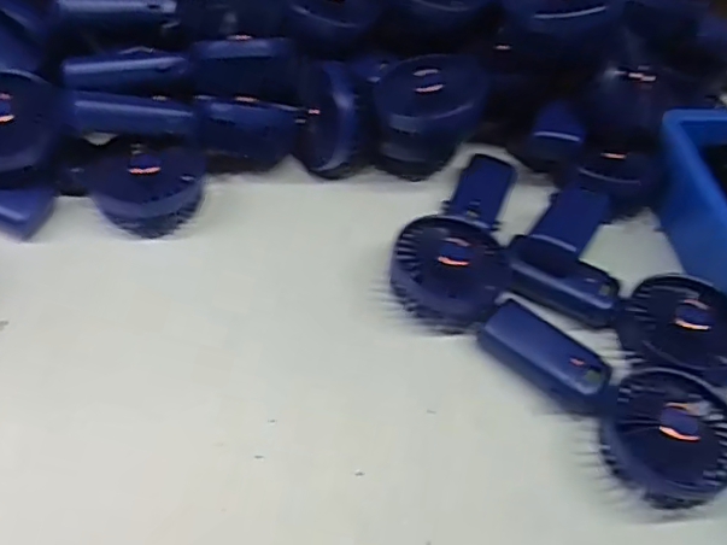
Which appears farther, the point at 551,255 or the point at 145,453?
the point at 551,255

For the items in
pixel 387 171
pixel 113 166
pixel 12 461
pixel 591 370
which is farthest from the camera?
pixel 387 171

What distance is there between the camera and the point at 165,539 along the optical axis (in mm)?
430

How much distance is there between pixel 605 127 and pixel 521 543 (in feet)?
1.108

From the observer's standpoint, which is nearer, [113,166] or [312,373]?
[312,373]

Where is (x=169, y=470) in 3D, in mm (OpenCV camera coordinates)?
(-123, 126, 457)

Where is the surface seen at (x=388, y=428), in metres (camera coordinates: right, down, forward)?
(0.017, 0.104, 0.484)

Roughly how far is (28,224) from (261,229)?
0.585ft

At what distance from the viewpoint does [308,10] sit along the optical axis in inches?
23.83

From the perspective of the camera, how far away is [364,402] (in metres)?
0.496

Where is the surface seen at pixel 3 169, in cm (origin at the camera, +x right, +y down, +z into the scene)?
(-26.5, -7.6, 52.4)

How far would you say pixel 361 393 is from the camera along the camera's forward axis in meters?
0.501

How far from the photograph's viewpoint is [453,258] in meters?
0.527

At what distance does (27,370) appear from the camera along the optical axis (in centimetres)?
48.5

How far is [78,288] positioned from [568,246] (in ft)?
1.198

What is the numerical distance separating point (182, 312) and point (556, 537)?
29.7cm

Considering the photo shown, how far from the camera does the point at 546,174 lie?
0.669m

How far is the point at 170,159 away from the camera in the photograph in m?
0.557

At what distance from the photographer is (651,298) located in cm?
54.5

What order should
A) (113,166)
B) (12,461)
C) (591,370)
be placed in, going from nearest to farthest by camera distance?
1. (12,461)
2. (591,370)
3. (113,166)

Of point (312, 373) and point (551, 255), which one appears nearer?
point (312, 373)

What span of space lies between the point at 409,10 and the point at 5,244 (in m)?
0.372

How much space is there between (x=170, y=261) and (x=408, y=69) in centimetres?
24.2
